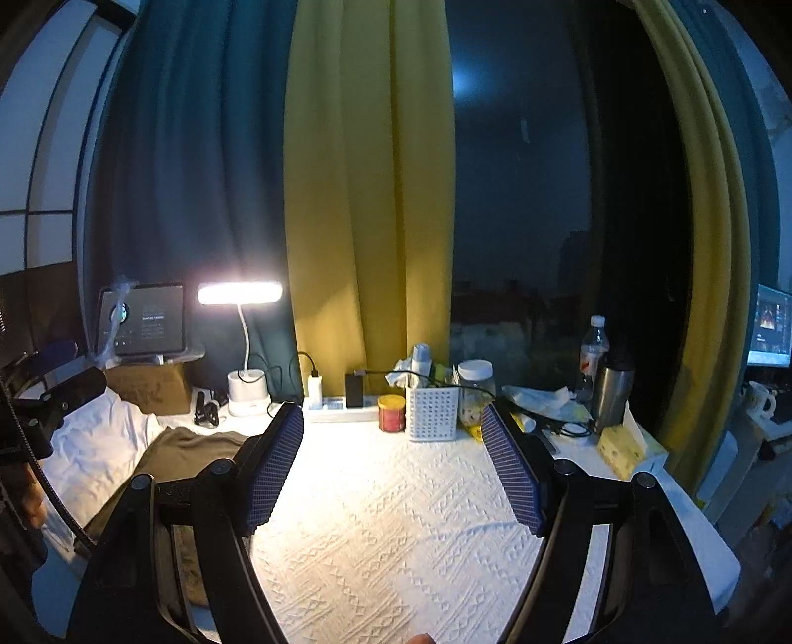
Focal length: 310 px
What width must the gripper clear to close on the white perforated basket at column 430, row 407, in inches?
~3.7 inches
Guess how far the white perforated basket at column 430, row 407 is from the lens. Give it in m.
~0.537 metres
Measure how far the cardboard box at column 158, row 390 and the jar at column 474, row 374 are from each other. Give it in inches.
~26.1 inches
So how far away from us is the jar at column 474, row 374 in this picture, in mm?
~531 millimetres
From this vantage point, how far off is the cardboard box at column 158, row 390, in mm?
~508 millimetres
